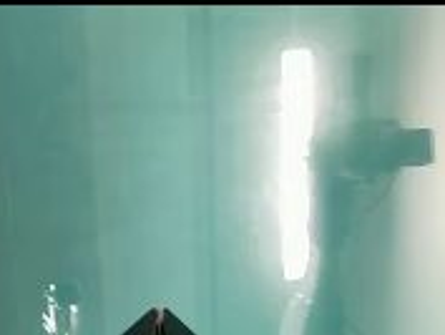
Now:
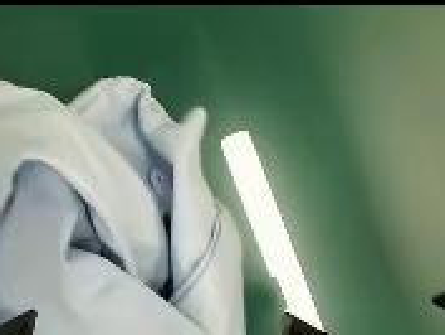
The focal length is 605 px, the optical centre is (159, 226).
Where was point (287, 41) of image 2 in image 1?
out of view
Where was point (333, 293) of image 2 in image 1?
out of view
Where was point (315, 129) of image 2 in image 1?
out of view
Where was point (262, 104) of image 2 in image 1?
out of view
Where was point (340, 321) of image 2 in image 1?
out of view
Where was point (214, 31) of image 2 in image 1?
out of view
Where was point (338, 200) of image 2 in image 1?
out of view
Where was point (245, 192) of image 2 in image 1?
out of view
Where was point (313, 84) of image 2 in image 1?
out of view
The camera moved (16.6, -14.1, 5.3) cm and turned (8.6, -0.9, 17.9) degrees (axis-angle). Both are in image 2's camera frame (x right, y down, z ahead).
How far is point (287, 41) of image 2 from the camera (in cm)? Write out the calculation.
Same point in image 1: out of view, so can't triangulate
Depth ≈ 47.9 cm
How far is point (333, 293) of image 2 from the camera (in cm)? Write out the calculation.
Same point in image 1: out of view, so can't triangulate
Depth ≈ 46.6 cm
